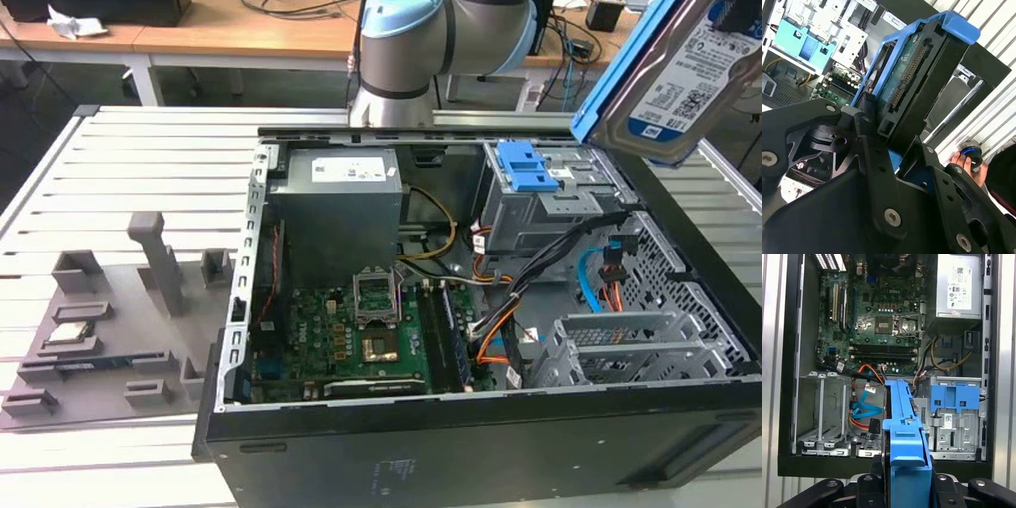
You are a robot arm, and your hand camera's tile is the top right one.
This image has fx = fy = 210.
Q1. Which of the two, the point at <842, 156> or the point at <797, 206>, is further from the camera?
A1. the point at <842, 156>

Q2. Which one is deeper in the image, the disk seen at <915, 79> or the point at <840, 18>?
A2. the point at <840, 18>

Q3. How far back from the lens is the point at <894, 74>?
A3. 14.7 centimeters

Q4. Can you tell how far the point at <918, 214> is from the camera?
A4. 7.9 centimeters

